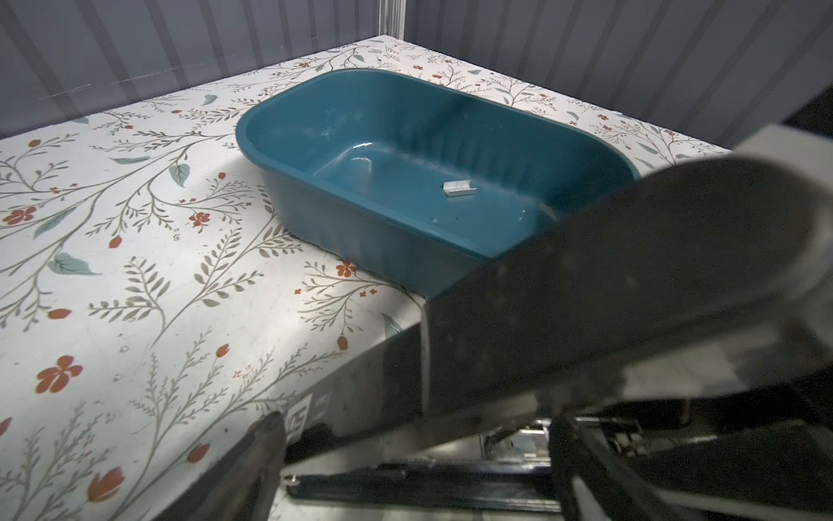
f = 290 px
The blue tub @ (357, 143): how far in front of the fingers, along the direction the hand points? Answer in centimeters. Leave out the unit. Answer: 23.2
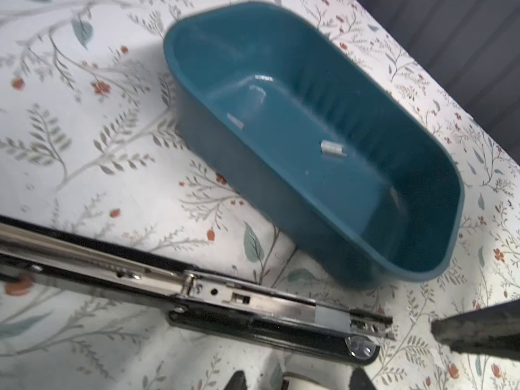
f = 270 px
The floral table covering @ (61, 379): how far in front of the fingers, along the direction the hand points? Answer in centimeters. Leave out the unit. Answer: 2.8
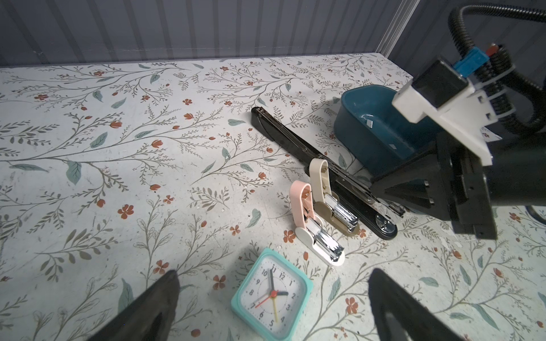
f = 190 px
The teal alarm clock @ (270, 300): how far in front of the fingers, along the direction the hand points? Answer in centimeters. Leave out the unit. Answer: 4.9
